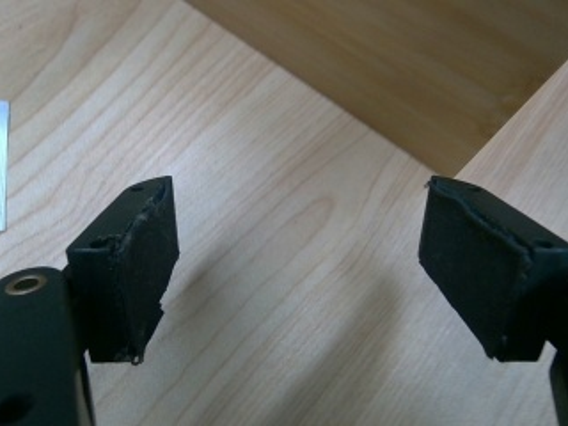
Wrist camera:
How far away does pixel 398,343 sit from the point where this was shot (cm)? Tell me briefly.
From where the picture was taken, pixel 398,343 is about 10.8 cm away.

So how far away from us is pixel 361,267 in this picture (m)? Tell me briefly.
In camera coordinates, pixel 361,267 has a depth of 0.116 m.

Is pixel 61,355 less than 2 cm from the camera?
No.

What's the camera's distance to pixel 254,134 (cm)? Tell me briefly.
The camera sees pixel 254,134 at a depth of 13.2 cm.

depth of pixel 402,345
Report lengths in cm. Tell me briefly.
The depth of pixel 402,345 is 10.8 cm.

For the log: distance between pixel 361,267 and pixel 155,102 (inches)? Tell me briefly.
The estimated distance from pixel 155,102 to pixel 361,267 is 3.5 in.

